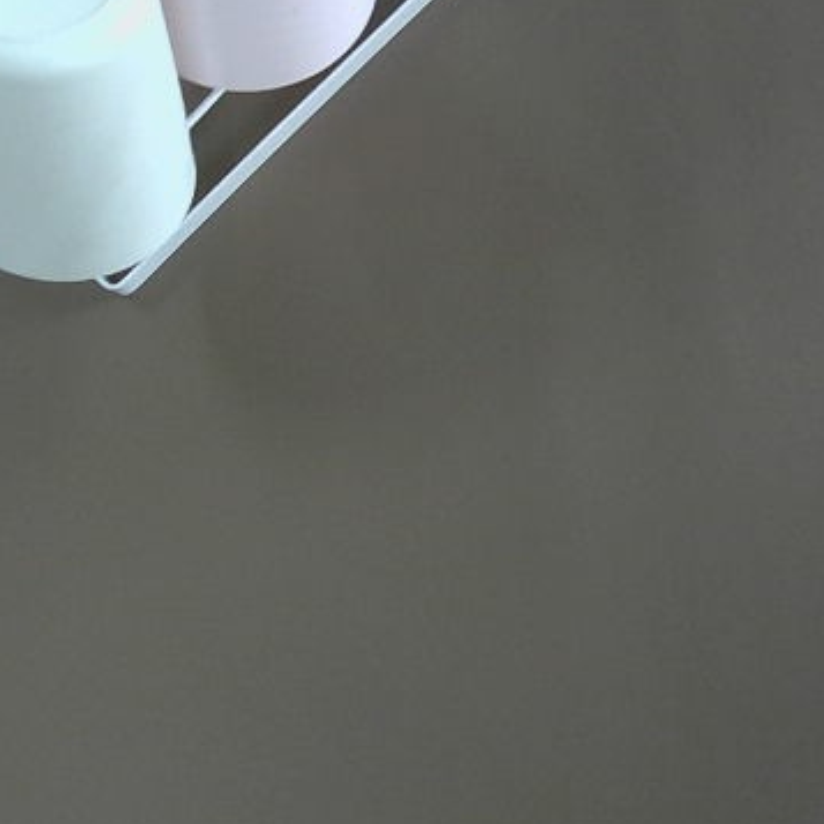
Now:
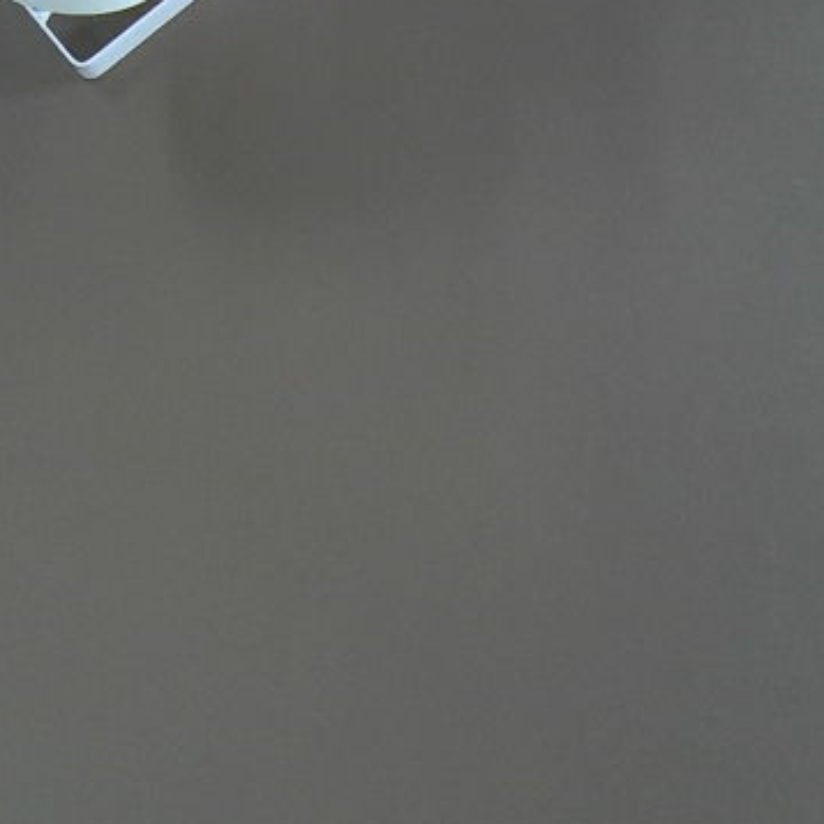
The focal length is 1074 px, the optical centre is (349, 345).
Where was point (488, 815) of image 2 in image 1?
out of view
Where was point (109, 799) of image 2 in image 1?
out of view
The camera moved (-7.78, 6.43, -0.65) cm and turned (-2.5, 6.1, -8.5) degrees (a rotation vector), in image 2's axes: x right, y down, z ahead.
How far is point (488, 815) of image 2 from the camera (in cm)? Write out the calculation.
Same point in image 1: out of view, so can't triangulate
Depth by eye ≈ 37.4 cm
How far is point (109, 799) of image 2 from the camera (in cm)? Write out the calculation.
Same point in image 1: out of view, so can't triangulate
Depth by eye ≈ 37.4 cm
